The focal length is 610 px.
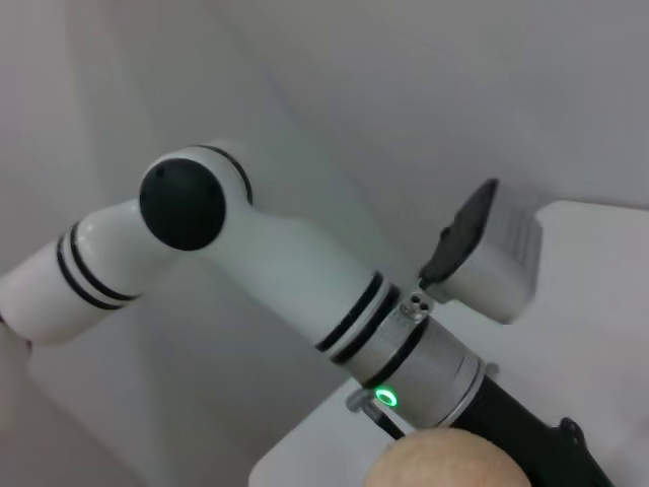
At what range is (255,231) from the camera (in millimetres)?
382

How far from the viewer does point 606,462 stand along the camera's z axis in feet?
1.66

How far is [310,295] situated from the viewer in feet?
1.25

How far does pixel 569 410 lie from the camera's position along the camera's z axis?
0.57 metres
